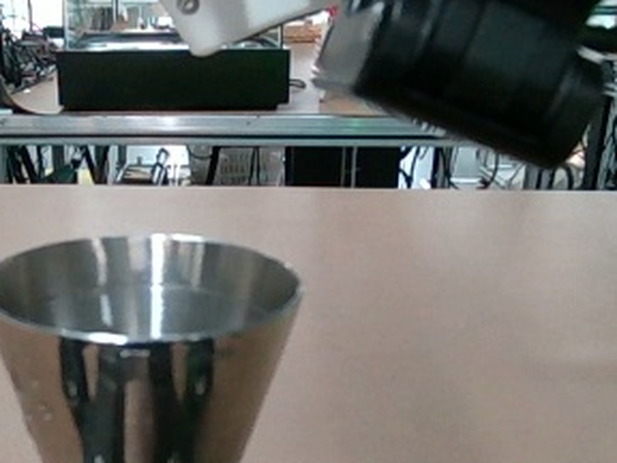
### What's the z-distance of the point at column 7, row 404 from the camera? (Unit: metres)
roughly 0.552 metres

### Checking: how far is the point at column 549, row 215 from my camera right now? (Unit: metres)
roughly 1.074 metres

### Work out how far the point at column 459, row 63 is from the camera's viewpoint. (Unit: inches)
roughly 6.7 inches

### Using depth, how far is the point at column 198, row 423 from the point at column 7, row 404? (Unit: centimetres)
roughly 49.7 centimetres

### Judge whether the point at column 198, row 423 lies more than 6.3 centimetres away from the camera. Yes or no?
yes

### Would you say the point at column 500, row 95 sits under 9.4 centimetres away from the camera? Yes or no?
no

